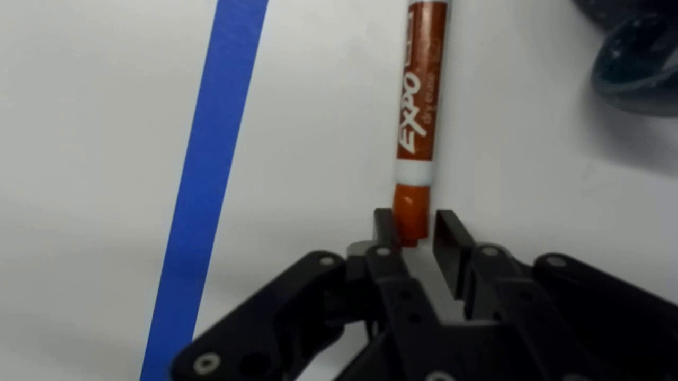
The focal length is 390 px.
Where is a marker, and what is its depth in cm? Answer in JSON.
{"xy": [421, 105], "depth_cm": 16.3}
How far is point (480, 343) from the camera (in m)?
0.090
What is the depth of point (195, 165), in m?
0.193
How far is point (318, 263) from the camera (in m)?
0.118
